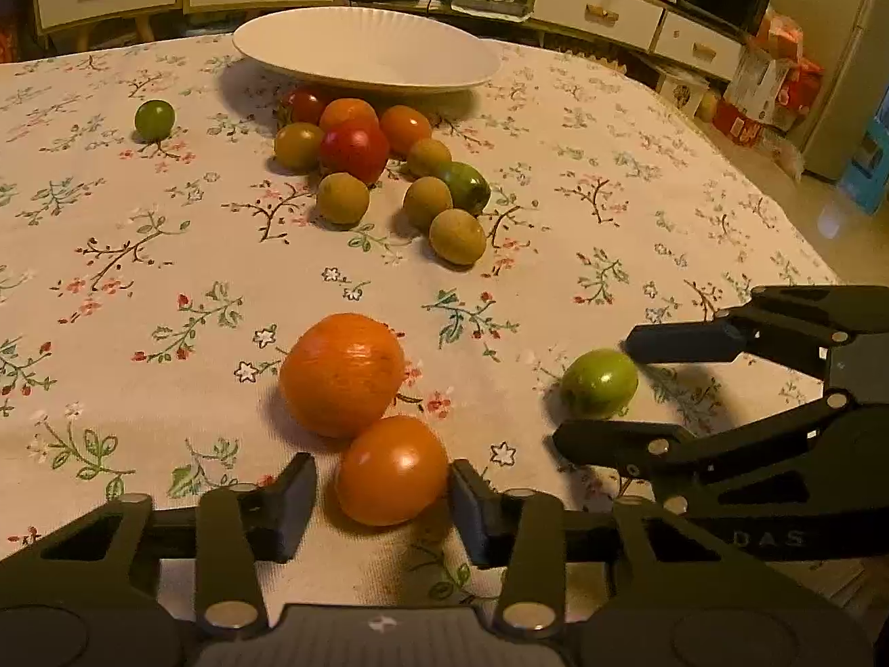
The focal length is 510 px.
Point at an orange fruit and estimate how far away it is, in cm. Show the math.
Location: (341, 373)
Endpoints: (305, 427), (378, 322)
Span in the image = sqrt((378 - 305)^2 + (427 - 322)^2) = 128 px
Real span: about 4.2 cm
Depth = focal length * real span / span in the image = 510 * 4.2 / 128 = 16.7 cm
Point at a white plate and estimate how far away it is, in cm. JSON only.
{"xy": [375, 48], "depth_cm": 39.4}
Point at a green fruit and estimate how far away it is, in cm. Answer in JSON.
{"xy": [601, 379], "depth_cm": 17.8}
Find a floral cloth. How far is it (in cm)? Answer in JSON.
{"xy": [82, 308], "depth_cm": 19.8}
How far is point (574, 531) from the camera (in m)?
0.090
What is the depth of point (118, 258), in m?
0.220
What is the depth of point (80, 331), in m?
0.191
